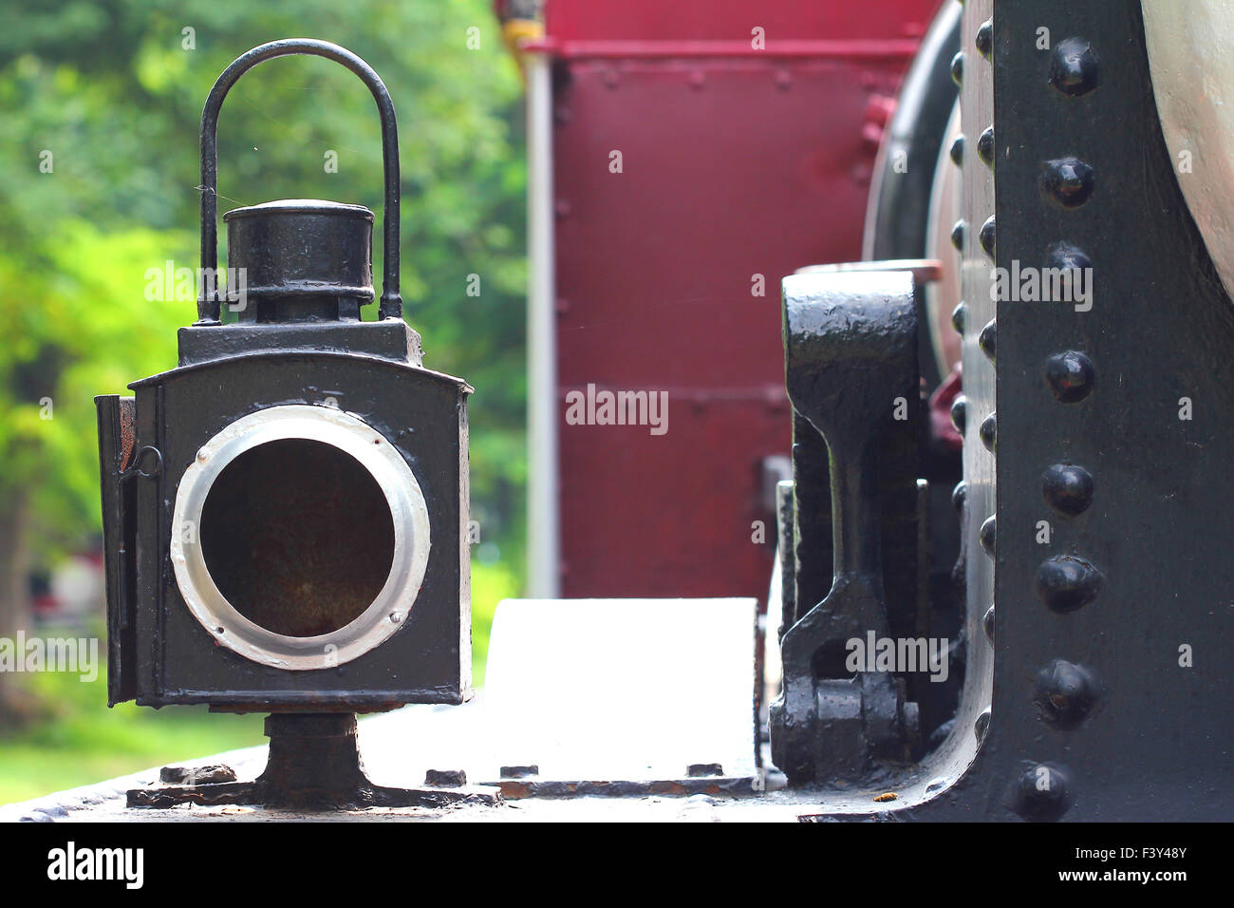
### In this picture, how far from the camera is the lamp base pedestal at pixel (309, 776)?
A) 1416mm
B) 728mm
A)

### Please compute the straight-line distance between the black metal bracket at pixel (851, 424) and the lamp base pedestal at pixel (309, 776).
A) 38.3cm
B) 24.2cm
A)

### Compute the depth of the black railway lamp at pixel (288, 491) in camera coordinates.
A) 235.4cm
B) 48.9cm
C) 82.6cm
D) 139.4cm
D)

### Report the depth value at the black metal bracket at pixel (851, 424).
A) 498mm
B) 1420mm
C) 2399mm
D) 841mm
B)

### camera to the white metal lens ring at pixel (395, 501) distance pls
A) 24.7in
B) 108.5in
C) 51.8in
C)

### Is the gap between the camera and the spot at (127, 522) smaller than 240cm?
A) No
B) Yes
B)

